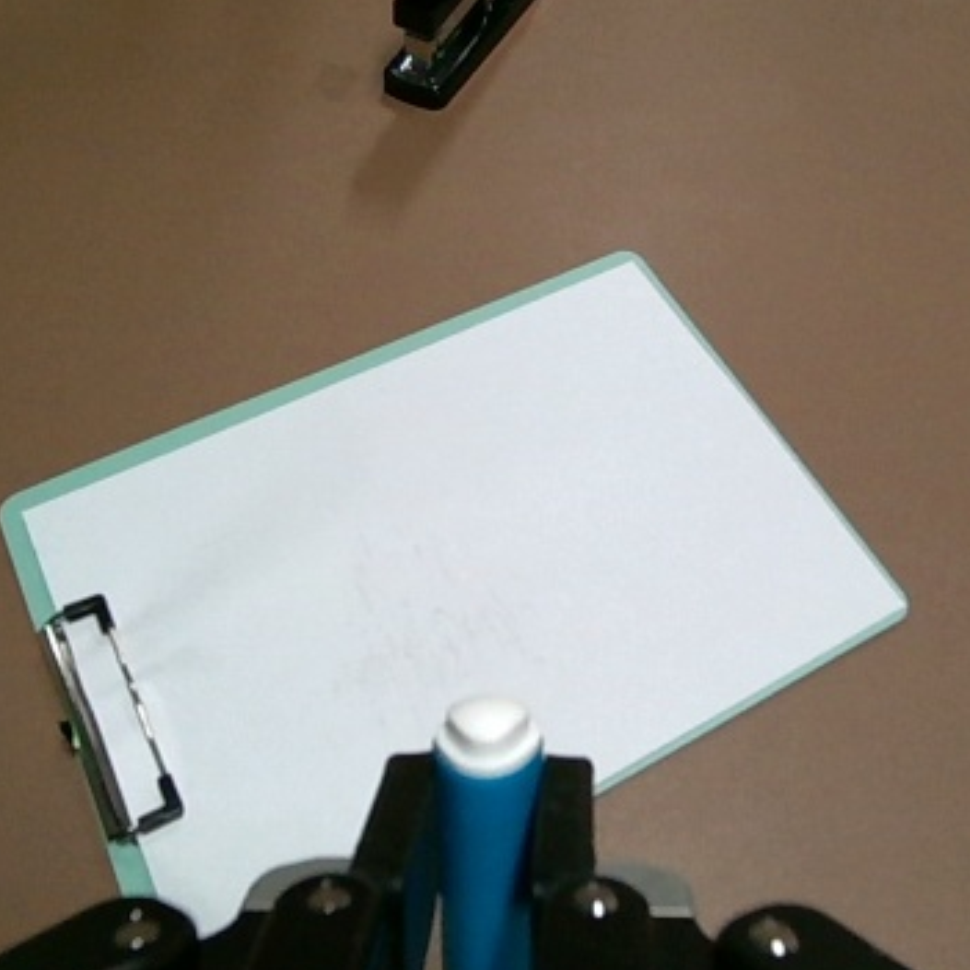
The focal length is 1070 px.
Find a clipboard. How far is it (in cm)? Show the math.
Location: (537, 504)
Edge pixels: (69, 737), (790, 449)
Apparent size = sqrt((790 - 69)^2 + (737 - 449)^2) = 776 px
Physical size ≈ 30.9 cm
Distance from the camera = focal length * physical size / apparent size = 1070 * 30.9 / 776 = 42.6 cm
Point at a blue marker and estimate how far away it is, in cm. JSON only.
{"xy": [487, 744], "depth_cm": 15.0}
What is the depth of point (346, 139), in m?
0.568
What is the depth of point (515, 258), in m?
0.528
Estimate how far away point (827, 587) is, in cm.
43.7
